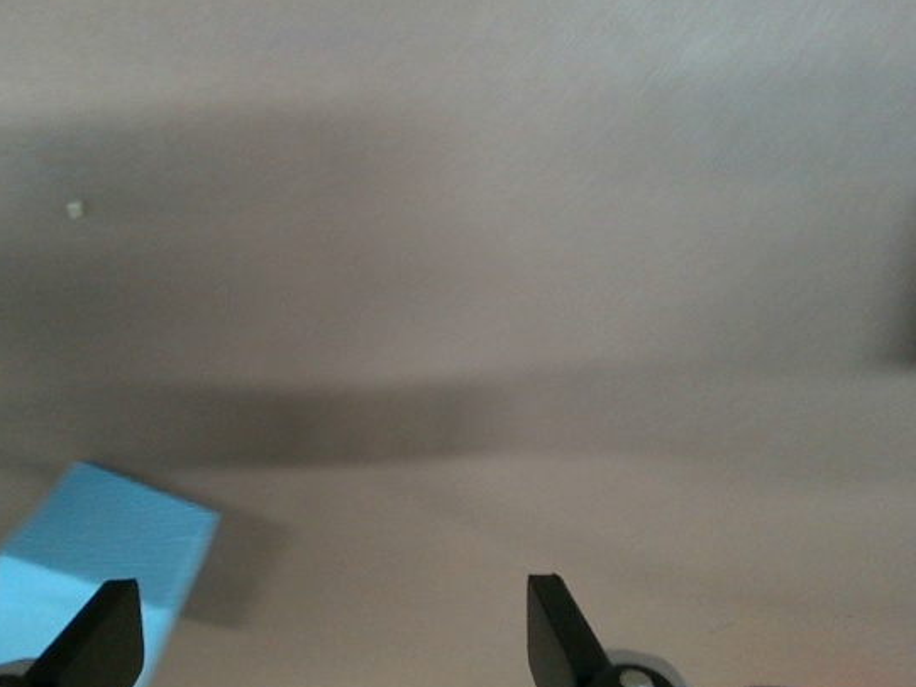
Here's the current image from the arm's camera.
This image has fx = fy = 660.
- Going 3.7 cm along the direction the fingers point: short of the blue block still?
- Yes.
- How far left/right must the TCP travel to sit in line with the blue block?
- 9 cm to the left.
